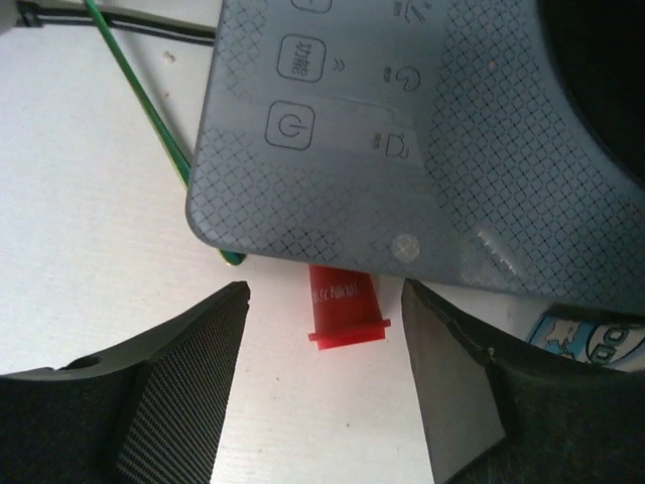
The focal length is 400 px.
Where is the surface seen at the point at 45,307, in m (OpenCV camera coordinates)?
(-0.130, 0.029, 0.182)

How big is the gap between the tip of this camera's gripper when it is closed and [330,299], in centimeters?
2.2

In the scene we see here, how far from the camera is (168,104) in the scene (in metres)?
0.188

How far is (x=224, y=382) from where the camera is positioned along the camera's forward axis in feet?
0.400

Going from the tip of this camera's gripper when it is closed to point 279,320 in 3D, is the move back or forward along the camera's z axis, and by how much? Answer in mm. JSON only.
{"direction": "forward", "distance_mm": 41}

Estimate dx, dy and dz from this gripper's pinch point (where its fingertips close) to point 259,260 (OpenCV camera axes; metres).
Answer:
(-0.026, -0.010, 0.041)

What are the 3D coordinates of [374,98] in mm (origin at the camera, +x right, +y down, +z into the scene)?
(18, -54, 147)

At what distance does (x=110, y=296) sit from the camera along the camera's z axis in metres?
0.184

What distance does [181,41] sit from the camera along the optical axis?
0.620 feet

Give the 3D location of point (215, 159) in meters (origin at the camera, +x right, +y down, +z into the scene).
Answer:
(-0.040, -0.030, 0.142)

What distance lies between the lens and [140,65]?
7.37 inches

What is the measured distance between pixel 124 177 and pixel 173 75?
55 millimetres

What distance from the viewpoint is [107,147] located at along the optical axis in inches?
7.31

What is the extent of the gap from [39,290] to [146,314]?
0.164 ft

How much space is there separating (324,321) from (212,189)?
7.1cm

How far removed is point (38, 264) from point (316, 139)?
144 millimetres

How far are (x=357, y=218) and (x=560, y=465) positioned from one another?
0.102 metres

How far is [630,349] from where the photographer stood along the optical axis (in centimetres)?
13.7

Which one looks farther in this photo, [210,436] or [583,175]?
[583,175]

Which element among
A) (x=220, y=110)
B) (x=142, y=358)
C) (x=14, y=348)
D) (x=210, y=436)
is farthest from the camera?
(x=14, y=348)

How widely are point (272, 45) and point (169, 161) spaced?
0.078 m

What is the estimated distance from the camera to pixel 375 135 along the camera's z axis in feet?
0.480

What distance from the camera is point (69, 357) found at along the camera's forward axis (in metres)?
0.182

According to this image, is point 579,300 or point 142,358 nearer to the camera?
point 142,358

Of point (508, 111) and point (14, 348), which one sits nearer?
point (508, 111)

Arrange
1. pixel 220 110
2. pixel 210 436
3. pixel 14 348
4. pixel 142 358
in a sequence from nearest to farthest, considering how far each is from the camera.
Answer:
pixel 142 358
pixel 210 436
pixel 220 110
pixel 14 348

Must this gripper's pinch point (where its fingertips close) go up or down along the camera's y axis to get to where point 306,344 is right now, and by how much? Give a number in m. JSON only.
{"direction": "down", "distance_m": 0.030}
